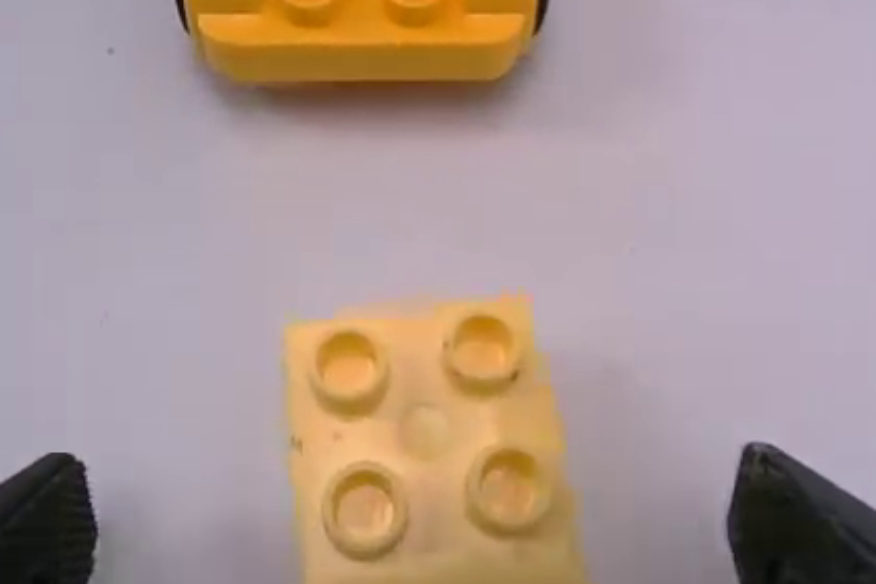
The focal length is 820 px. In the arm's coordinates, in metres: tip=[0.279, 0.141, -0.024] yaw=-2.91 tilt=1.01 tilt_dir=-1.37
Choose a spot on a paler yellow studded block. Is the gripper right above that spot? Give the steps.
Paler yellow studded block: pixel (445, 572)
Spot straight below the gripper: (409, 495)
Gap right in the picture ≈ 0.003 m
Gap up in the picture ≈ -0.009 m
Picture right, in the arm's axes = (cos(yaw), sin(yaw)) = (cos(-2.91), sin(-2.91)) = (-0.973, -0.230)
Picture up, in the arm's axes = (-sin(yaw), cos(yaw)) = (0.230, -0.973)
Move = gap right · picture right + gap up · picture up = 0.003 · (-0.973, -0.230) + (-0.009) · (0.230, -0.973) = (-0.005, 0.008) m
Target = tip + move = (0.279, 0.141) + (-0.005, 0.008) = (0.274, 0.149) m
Distance to move = √((-0.005)² + 0.008²) = 0.009 m
Lined up (within 0.02 m)? 0.009 < 0.02, so yes
